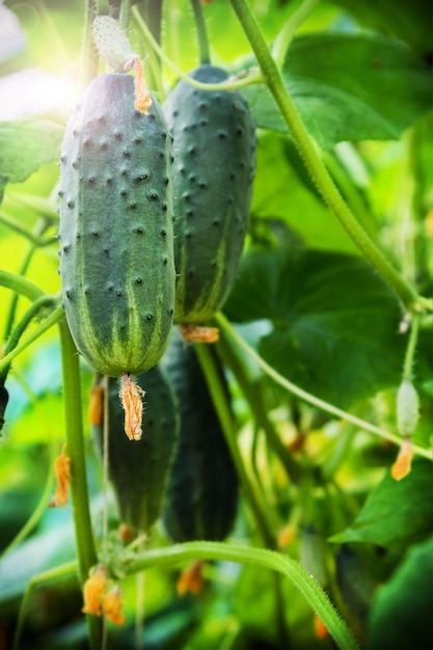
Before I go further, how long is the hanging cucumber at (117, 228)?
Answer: 100 millimetres end to end.
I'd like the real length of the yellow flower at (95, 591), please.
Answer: About 20 millimetres, I think.
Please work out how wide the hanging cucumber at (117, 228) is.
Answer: Maybe 37 millimetres.
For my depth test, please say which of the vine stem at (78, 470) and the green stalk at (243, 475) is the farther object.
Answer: I'd go with the green stalk.
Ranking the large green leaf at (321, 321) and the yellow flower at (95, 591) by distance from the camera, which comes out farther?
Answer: the large green leaf
